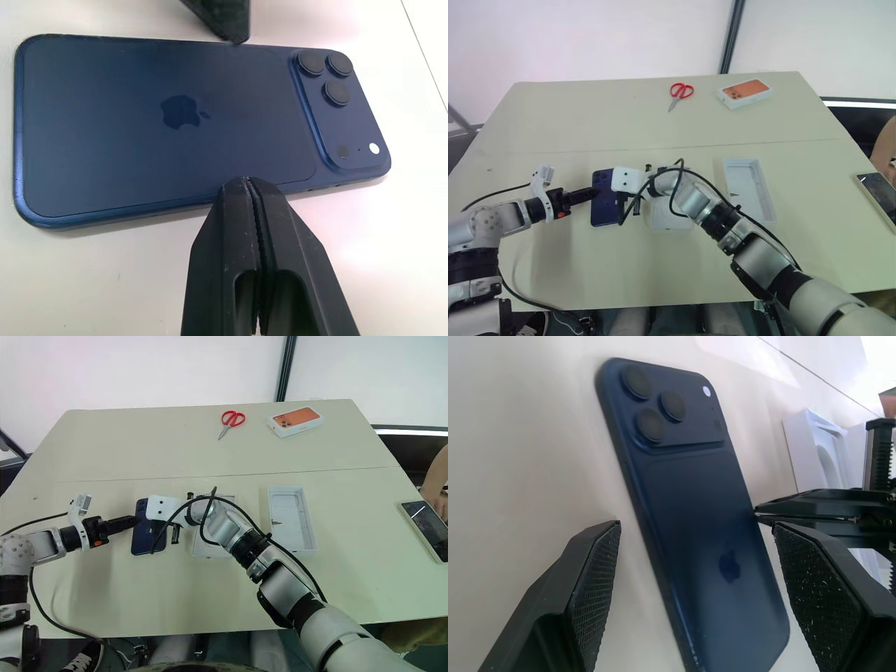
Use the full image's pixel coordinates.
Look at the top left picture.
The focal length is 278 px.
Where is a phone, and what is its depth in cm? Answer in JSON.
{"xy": [169, 126], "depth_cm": 10.4}
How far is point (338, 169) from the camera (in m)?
0.128
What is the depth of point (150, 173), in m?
0.096
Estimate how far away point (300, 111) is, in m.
0.131
